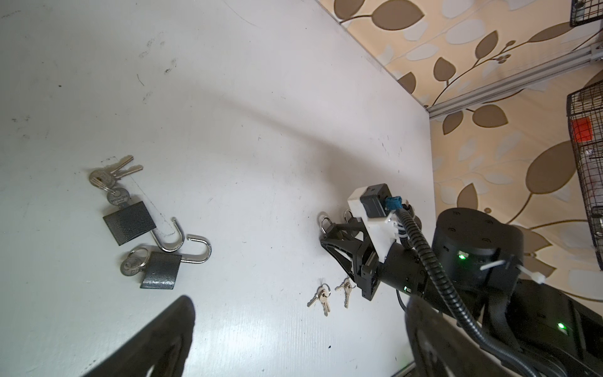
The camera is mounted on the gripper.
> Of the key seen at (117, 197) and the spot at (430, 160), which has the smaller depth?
the key seen at (117, 197)
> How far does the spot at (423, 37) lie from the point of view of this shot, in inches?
21.1 inches
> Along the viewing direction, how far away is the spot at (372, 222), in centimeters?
25.7 centimeters
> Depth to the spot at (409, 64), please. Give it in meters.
0.617 meters
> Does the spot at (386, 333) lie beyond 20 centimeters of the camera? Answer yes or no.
yes
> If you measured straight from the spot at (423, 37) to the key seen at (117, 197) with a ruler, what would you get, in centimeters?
69.5 centimeters
